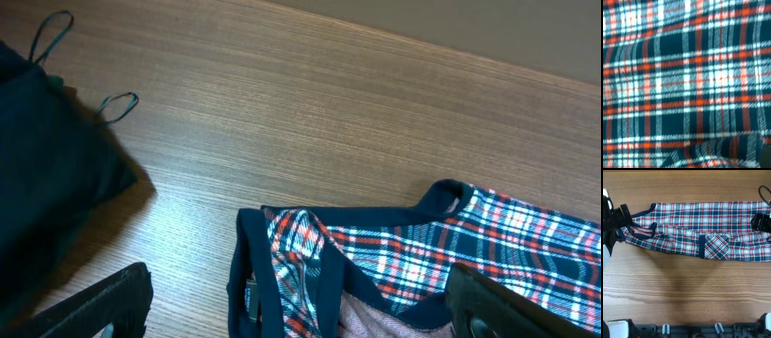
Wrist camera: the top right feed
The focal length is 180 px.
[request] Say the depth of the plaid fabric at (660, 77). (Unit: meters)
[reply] Around 0.169 meters.
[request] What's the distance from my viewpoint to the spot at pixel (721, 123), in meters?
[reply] Around 0.152 meters.
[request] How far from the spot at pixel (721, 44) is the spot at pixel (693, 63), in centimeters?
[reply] Around 3.0 centimeters.
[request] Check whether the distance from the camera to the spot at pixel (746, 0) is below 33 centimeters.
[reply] Yep.
